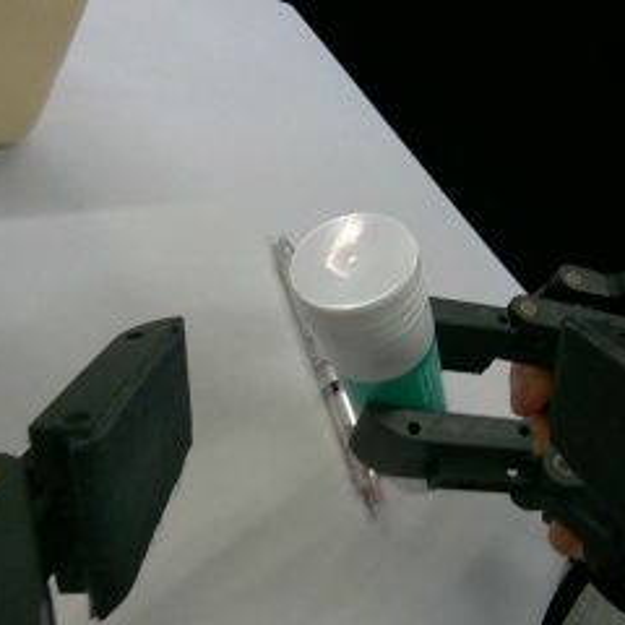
the white cap est. width ... 23 millimeters
the white cap major axis length ... 35 millimeters
the white cap depth (from camera) ... 106 millimeters
d(the white cap at 358,277, the pen at 368,488) ... 158 millimeters
